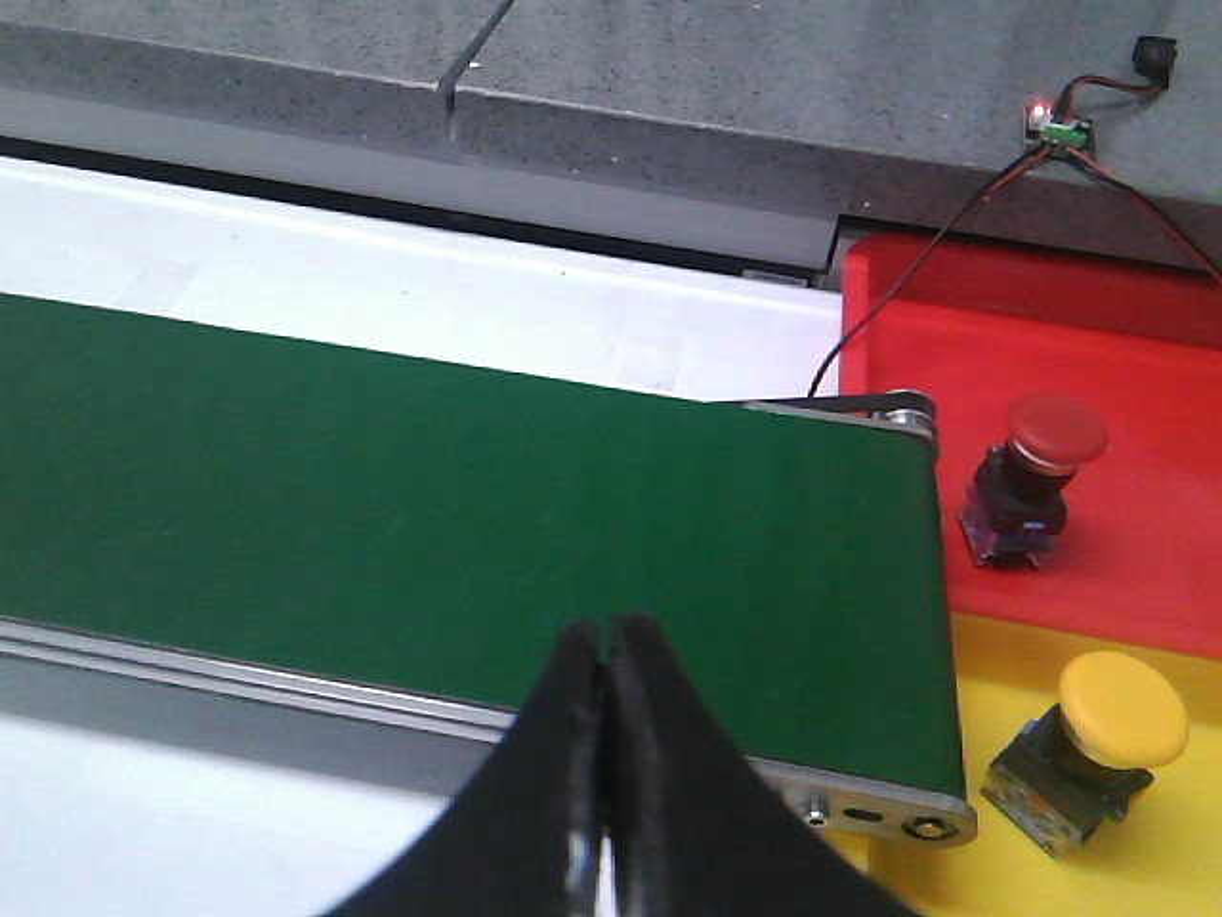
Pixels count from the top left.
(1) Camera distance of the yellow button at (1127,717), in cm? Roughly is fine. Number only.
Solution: 29
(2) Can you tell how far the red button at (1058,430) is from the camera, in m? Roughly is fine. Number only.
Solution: 0.37
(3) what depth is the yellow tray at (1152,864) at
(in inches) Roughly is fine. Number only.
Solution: 13
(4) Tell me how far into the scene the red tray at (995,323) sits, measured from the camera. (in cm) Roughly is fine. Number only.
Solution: 54
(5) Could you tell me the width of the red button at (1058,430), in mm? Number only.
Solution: 36
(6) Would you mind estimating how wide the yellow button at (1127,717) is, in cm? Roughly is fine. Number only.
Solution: 4
